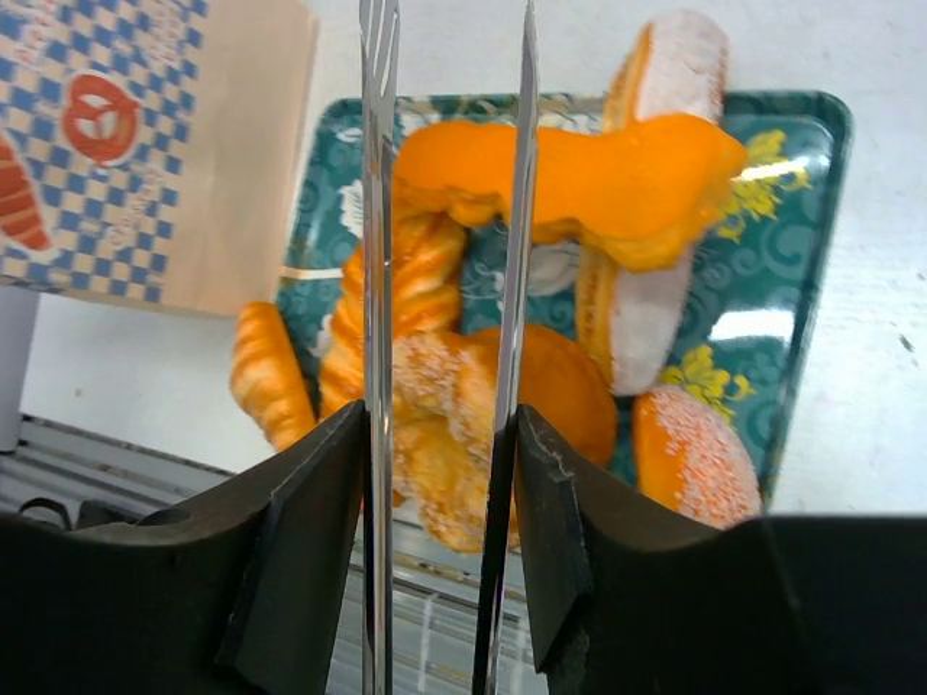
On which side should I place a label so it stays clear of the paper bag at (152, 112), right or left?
right
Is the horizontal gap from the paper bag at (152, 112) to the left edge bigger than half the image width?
no
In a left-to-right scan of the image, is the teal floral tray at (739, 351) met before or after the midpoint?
after
